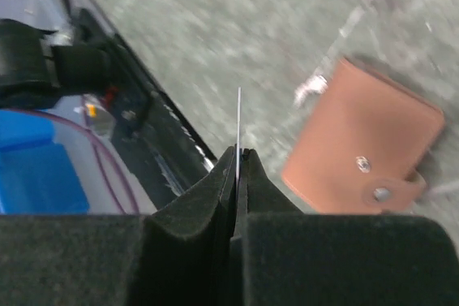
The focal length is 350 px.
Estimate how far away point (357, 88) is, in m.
0.222
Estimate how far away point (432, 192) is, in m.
0.219
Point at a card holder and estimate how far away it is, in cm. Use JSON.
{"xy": [374, 125], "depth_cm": 21.8}
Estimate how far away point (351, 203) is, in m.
0.236
